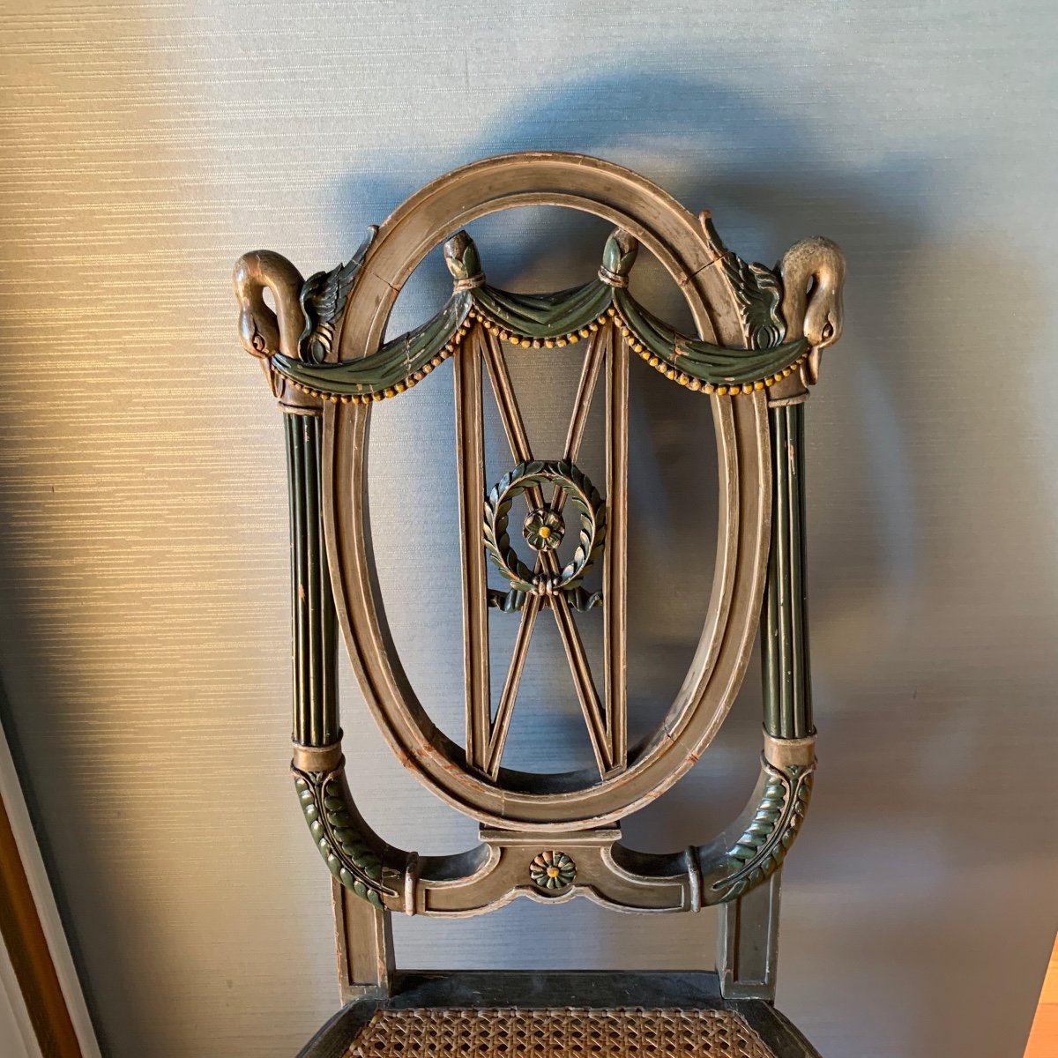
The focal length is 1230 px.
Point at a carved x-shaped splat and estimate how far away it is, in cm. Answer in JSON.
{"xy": [547, 562], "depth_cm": 89.3}
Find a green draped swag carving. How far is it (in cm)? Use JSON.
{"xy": [564, 328], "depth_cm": 83.3}
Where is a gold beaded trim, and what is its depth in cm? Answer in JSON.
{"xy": [550, 344], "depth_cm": 83.6}
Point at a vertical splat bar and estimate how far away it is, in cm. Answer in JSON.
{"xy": [472, 549], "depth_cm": 88.7}
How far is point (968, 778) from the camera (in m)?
1.116
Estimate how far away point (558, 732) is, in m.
1.086
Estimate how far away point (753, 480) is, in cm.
86.7
